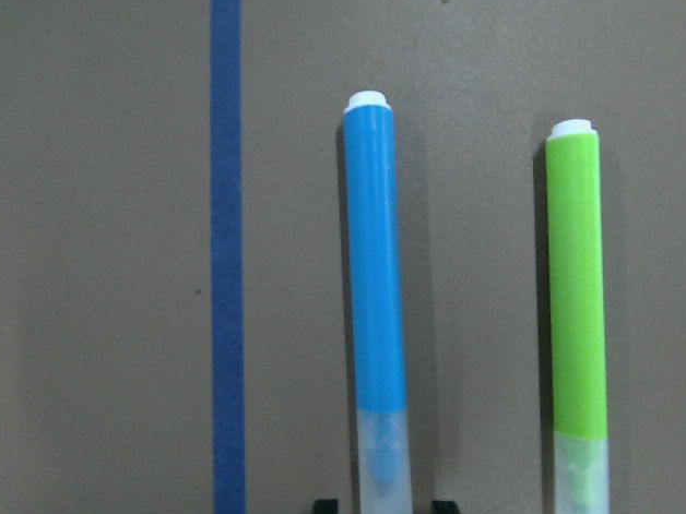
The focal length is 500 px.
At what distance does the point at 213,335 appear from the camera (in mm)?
161

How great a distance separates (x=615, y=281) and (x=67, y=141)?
0.608 ft

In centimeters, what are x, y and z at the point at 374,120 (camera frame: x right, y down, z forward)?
(1.0, -4.2, 15.4)

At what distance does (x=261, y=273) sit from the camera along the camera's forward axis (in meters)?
0.16

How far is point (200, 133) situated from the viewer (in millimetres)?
165

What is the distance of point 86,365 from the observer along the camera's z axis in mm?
159

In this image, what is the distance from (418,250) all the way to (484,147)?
41 millimetres

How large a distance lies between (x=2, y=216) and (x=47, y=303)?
3.2 centimetres

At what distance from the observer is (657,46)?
0.17 meters

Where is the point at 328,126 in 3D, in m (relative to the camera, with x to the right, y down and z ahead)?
(-0.005, -0.043, 0.167)

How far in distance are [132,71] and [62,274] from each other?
70mm

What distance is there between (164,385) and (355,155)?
0.308 ft

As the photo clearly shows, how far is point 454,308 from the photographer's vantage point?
6.44 inches

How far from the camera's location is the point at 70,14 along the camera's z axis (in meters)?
0.17

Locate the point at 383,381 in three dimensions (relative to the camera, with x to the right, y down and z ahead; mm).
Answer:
(12, 37, 149)

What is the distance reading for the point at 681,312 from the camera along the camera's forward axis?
166 mm

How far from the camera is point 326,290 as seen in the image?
16.3 cm

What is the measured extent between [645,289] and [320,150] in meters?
0.12
